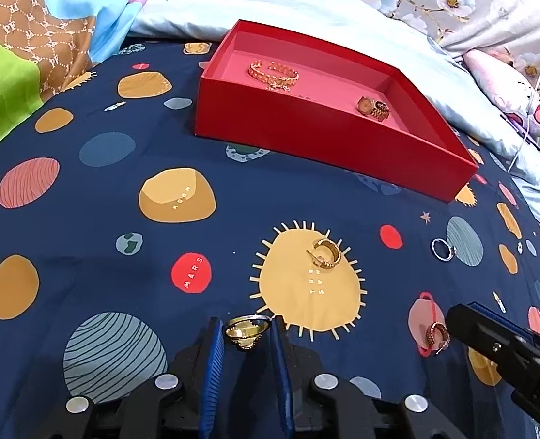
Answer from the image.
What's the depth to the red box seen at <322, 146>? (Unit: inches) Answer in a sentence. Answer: The red box seen at <322, 146> is at a depth of 8.5 inches.
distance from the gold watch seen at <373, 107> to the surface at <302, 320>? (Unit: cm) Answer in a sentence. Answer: A straight line from the gold watch seen at <373, 107> to the surface at <302, 320> would be 26.8 centimeters long.
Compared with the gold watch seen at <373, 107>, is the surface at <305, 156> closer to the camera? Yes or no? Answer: yes
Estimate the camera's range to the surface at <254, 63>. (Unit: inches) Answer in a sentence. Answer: The surface at <254, 63> is at a depth of 13.0 inches.
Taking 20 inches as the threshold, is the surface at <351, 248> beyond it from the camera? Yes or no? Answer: no
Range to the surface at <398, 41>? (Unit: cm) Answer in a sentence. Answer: Looking through the camera, the surface at <398, 41> is about 77.1 centimeters away.
